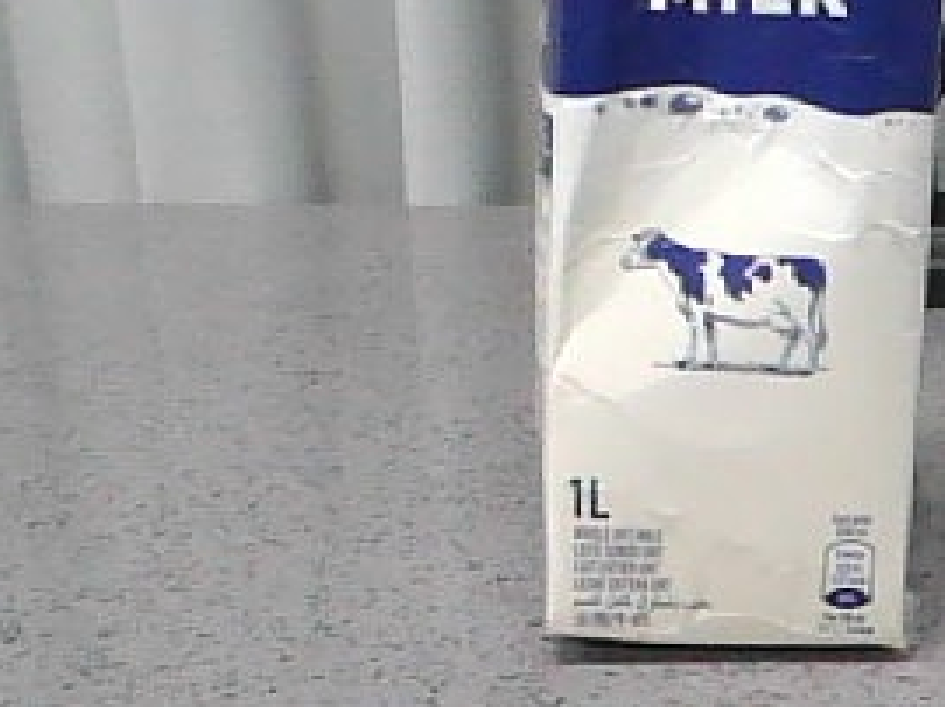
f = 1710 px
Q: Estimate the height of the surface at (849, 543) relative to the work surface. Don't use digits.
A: Three centimetres
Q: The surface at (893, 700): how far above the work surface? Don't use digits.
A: Zero centimetres
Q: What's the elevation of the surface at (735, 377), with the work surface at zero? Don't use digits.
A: Six centimetres
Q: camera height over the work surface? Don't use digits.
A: Sixteen centimetres
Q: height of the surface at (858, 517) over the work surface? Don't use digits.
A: Three centimetres
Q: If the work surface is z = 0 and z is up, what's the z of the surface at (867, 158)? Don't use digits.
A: Ten centimetres
